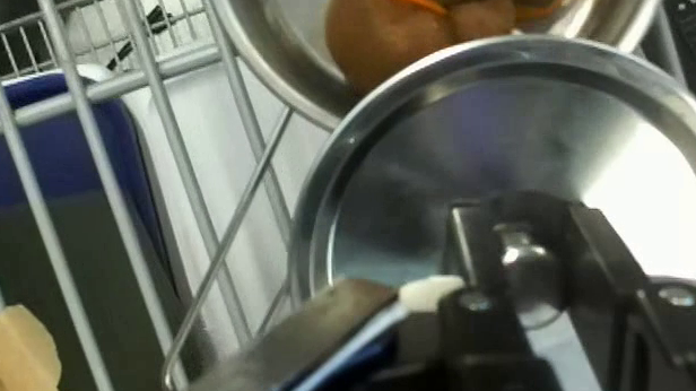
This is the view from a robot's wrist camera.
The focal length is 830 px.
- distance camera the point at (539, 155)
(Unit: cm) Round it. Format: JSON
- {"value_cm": 18}
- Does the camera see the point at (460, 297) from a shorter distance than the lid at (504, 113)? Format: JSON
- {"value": true}
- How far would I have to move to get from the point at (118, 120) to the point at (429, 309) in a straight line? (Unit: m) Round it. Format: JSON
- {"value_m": 0.54}
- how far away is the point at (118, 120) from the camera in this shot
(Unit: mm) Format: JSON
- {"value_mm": 631}
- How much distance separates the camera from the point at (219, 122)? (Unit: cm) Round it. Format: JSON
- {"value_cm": 65}
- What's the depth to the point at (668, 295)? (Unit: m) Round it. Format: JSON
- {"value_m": 0.13}
